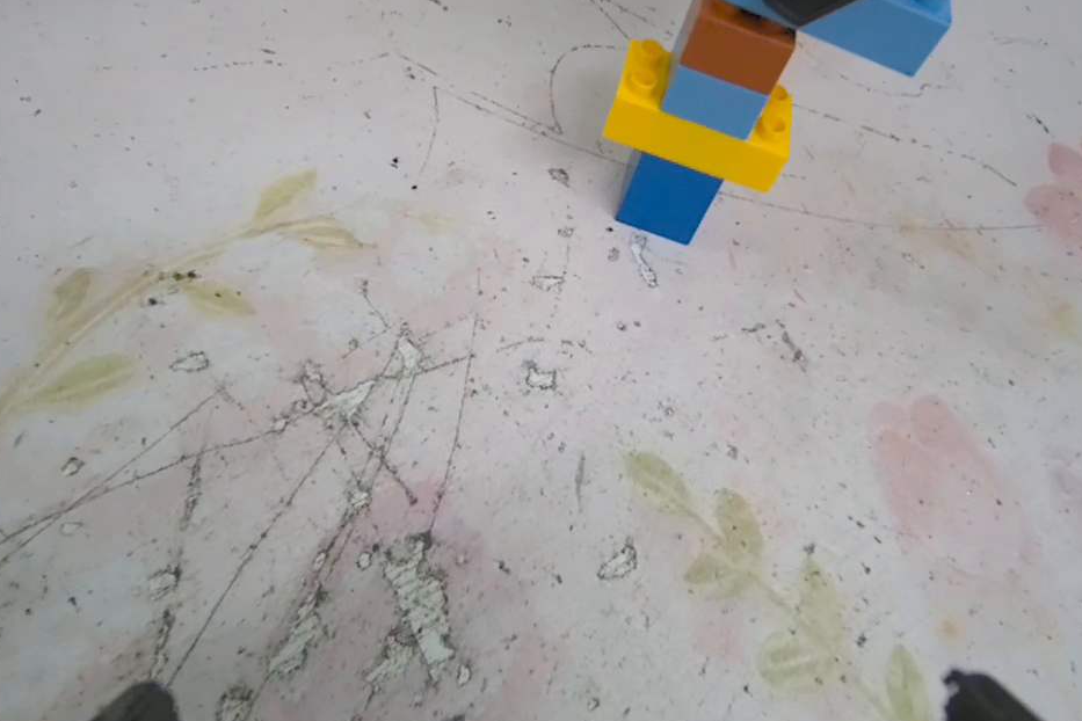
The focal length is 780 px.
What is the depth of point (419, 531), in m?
0.233
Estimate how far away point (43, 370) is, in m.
0.233
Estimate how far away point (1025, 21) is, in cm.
47.1
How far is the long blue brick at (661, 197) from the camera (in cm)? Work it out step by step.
Physical size ≈ 3.3 cm
Edges: (625, 184), (705, 213)
Size in pixels = √((705 − 625)² + (213 − 184)²) = 85 px
Depth = focal length × physical size ÷ size in pixels = 780 × 3.3 ÷ 85 = 30.3 cm
